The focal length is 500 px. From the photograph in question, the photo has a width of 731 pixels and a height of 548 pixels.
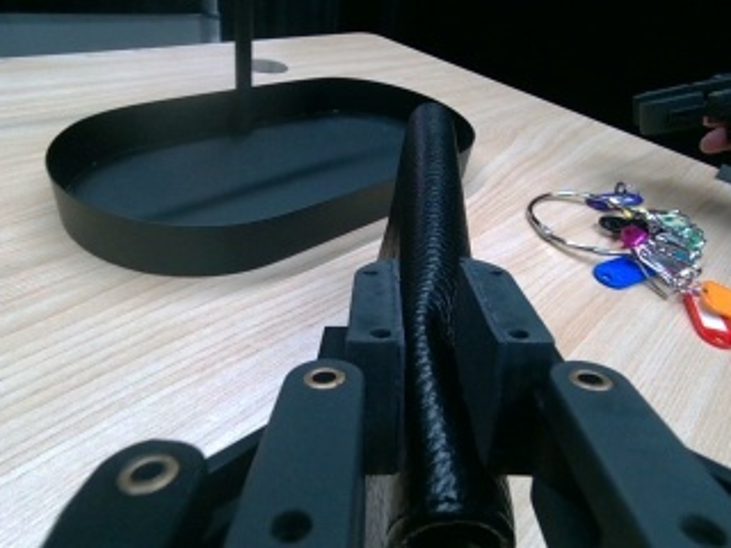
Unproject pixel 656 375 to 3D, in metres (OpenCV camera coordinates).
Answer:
(0.143, 0.050, 0.238)

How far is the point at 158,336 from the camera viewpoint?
0.214 meters

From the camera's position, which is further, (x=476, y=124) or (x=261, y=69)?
(x=261, y=69)

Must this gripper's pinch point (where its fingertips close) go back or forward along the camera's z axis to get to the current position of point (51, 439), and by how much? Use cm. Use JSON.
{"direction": "forward", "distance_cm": 5.8}

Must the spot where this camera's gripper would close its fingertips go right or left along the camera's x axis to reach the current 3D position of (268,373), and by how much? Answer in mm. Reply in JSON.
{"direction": "left", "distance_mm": 53}

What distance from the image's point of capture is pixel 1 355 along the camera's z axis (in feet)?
0.639

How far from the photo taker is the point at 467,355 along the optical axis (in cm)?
9.0

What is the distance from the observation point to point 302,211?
0.257 metres

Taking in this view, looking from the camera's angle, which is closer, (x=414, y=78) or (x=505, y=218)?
(x=505, y=218)

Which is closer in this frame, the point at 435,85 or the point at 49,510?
the point at 49,510

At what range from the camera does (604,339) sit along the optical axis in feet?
0.835

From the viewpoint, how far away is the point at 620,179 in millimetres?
430

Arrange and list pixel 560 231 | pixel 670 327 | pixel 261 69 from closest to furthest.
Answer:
pixel 670 327, pixel 560 231, pixel 261 69

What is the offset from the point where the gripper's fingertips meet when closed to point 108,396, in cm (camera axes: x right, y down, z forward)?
(-10.9, 3.8, 7.4)

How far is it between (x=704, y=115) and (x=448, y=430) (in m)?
0.365

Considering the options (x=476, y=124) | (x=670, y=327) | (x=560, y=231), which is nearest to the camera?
(x=670, y=327)

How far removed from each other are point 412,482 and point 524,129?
1.561 ft

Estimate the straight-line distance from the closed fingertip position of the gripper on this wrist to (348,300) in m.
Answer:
0.139

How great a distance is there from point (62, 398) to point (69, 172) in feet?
0.517

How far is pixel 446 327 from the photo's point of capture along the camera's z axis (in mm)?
114

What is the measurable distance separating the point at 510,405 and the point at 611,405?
16 millimetres

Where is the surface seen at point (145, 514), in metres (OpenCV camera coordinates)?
(-0.022, 0.025, 0.051)

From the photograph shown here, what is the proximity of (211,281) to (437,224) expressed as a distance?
0.433 feet

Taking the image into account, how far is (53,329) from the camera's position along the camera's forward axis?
0.208 m

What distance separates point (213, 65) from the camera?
505mm

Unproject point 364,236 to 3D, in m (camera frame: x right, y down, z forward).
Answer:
(0.000, -0.023, 0.297)

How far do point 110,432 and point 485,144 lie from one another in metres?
0.375
